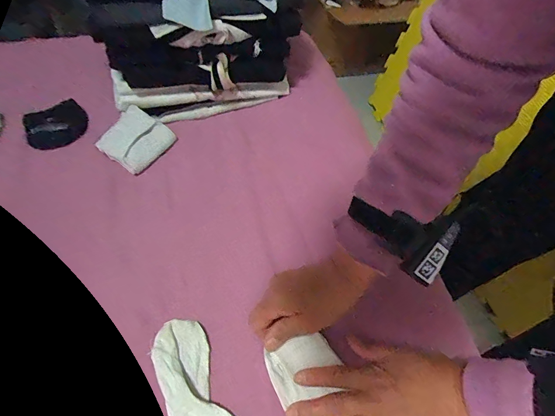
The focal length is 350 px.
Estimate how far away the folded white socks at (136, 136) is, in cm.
51.0
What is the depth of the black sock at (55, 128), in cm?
51.9
